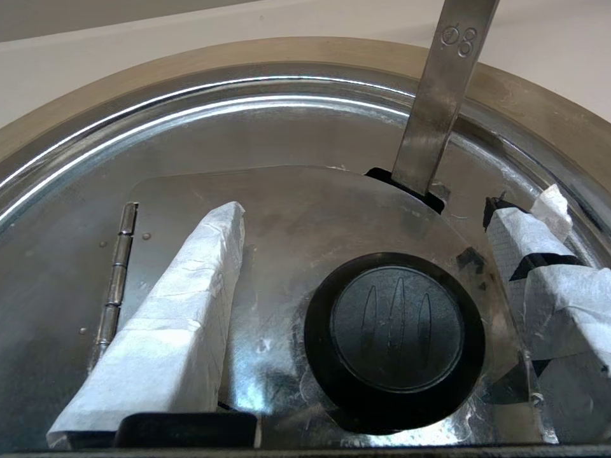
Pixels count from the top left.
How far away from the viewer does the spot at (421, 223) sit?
about 12.8cm
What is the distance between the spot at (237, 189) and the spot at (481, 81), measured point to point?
about 11.3cm
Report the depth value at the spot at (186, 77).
about 17.4cm
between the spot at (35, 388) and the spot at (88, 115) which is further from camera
the spot at (88, 115)
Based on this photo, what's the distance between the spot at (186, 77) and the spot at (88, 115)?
about 4.3cm
